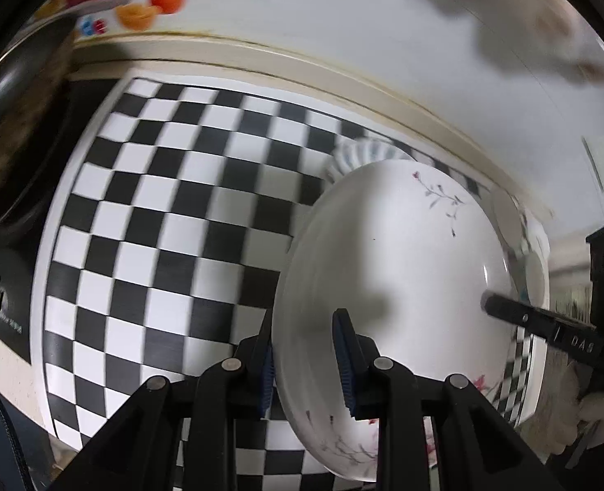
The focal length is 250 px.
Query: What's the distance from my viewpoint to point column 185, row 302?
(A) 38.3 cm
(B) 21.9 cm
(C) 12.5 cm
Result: (B) 21.9 cm
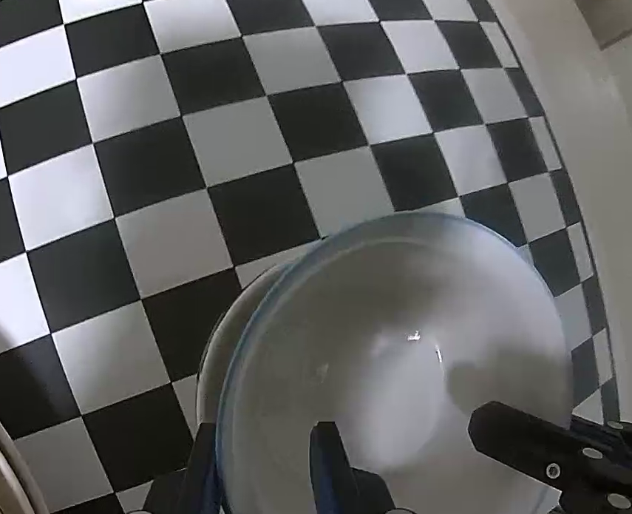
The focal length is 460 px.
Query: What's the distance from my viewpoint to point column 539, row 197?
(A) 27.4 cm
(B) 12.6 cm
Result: (A) 27.4 cm
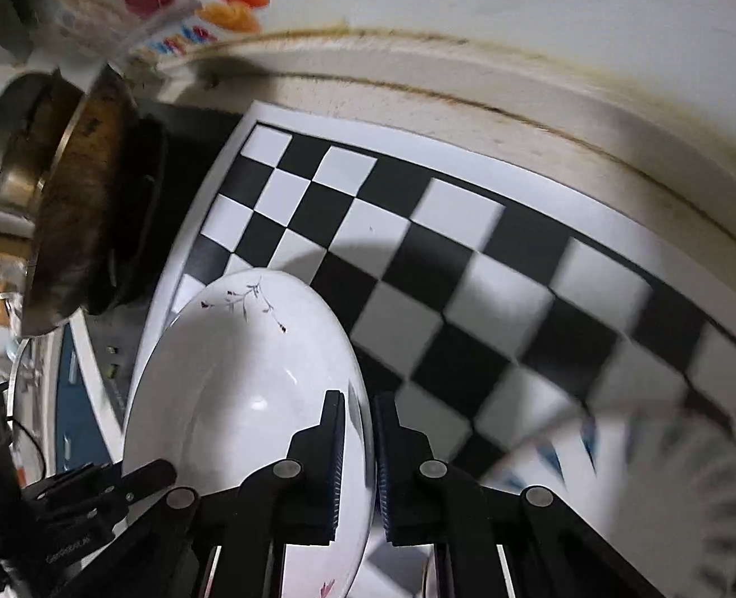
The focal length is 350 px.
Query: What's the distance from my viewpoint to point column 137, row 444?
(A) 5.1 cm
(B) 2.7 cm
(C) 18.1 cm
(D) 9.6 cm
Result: (C) 18.1 cm
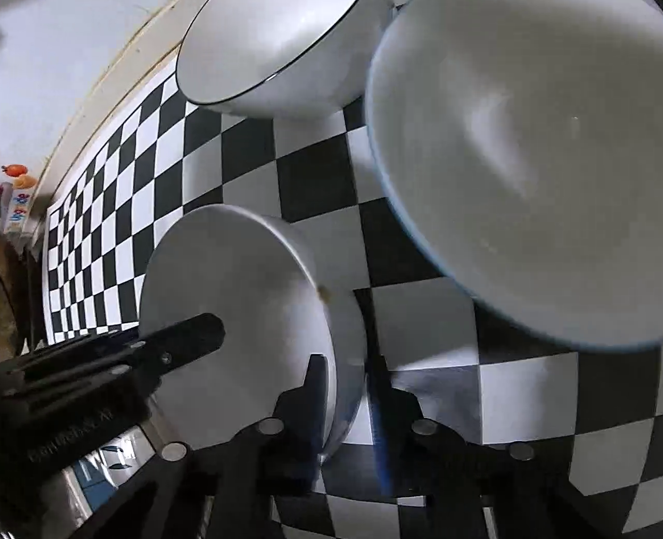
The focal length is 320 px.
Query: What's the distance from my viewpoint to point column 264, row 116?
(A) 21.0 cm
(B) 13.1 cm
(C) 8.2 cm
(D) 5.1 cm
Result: (B) 13.1 cm
